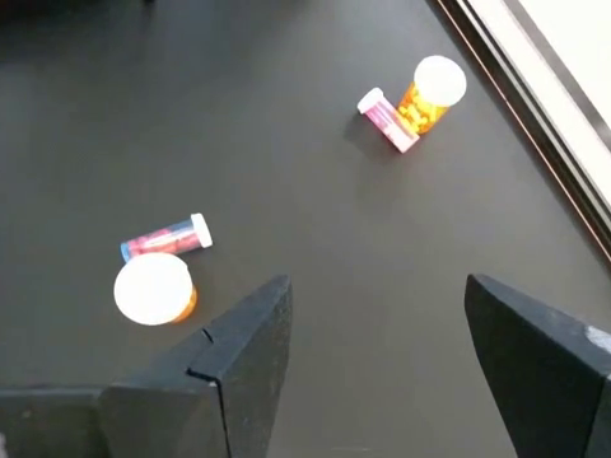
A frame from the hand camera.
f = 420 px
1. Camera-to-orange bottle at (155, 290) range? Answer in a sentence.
Looking through the camera, the orange bottle at (155, 290) is about 26.2 centimetres away.
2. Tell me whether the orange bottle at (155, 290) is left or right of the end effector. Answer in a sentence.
Relative to the gripper, the orange bottle at (155, 290) is on the left.
